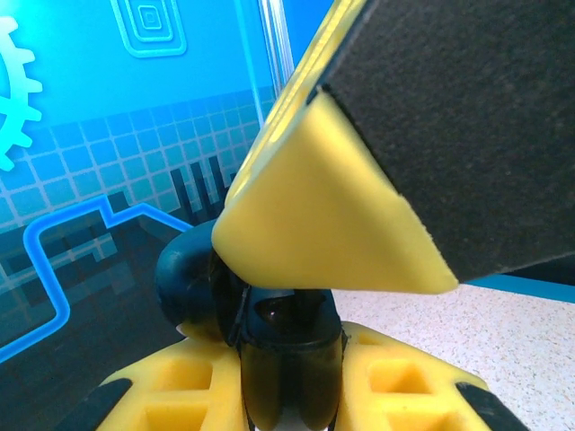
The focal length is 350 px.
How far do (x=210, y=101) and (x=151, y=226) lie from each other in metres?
0.257

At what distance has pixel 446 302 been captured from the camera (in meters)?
0.601

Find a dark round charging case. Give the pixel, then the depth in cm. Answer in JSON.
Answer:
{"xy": [289, 346], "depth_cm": 6.6}

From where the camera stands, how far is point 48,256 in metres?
0.465

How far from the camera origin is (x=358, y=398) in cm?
6.3

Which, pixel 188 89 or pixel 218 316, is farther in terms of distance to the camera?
pixel 188 89

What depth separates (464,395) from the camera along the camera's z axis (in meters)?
0.059

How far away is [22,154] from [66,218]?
3.77 inches

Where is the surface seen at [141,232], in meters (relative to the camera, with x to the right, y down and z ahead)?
(-0.236, 0.028, 0.565)

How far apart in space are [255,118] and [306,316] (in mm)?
713

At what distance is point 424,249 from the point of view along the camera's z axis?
48 millimetres

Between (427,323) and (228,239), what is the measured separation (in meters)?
0.578

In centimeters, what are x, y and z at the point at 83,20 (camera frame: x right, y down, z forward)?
(-28.2, -26.9, 47.8)

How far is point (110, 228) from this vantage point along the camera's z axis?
0.526 meters

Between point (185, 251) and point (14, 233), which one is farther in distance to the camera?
point (14, 233)

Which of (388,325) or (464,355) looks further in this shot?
(388,325)

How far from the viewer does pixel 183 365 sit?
7.0 centimetres

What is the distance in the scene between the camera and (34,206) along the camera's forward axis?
44.9cm
